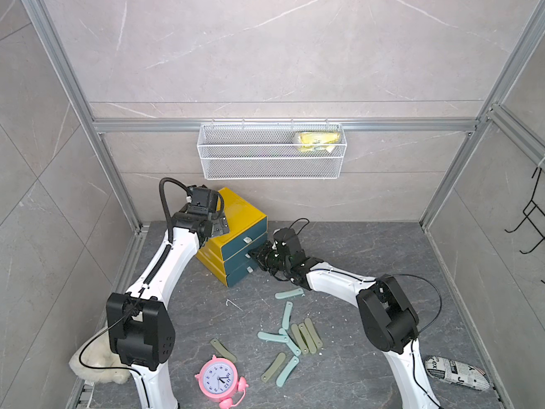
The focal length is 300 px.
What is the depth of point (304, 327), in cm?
93.9
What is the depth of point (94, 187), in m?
0.99
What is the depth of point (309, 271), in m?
0.74
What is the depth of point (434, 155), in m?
1.04
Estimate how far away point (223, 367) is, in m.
0.84
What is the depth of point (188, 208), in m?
0.70
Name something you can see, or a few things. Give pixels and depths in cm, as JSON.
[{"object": "mint knife", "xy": [283, 294], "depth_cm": 100.7}, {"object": "mint knife", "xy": [282, 379], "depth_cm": 84.4}, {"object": "yellow sponge in basket", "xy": [309, 141], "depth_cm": 86.5}, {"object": "mint knife vertical", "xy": [286, 317], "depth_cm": 96.2}, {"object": "white wire mesh basket", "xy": [293, 151], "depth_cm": 91.2}, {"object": "mint knife diagonal", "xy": [293, 348], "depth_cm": 89.8}]
